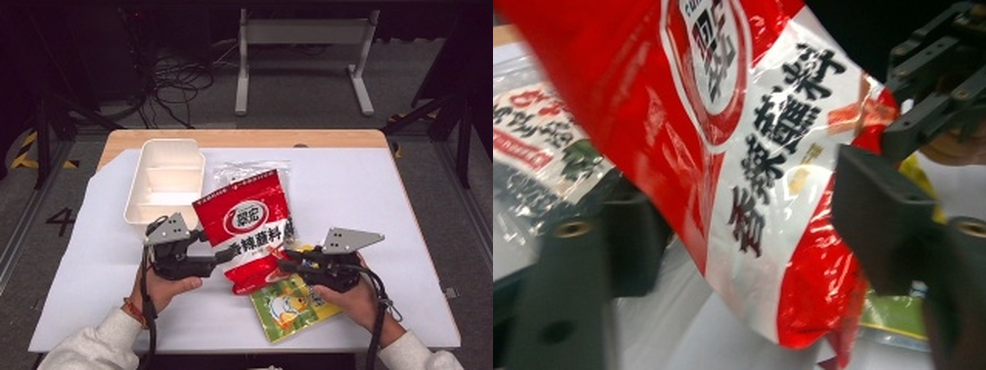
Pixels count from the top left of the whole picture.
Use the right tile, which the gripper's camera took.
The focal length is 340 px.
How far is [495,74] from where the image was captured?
10.60 inches

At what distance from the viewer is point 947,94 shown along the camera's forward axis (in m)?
0.170

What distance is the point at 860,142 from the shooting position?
0.159 m

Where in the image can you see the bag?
(738, 116)

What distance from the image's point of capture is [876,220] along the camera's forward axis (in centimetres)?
8.9

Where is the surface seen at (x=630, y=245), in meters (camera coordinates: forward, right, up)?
(0.084, -0.028, -0.015)

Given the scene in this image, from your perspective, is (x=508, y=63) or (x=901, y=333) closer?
(x=901, y=333)

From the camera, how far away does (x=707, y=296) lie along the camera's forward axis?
191 millimetres

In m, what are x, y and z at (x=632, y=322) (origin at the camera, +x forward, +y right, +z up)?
(0.171, -0.055, -0.071)

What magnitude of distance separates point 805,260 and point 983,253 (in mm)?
76

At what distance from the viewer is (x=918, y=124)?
0.165 m

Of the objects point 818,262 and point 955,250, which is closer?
point 955,250

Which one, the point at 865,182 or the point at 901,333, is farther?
the point at 901,333

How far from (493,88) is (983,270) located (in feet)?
1.018

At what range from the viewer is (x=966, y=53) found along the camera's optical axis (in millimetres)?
200

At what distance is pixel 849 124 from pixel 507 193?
0.189 meters

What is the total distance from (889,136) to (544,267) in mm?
153

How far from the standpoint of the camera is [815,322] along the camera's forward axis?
13.8 centimetres
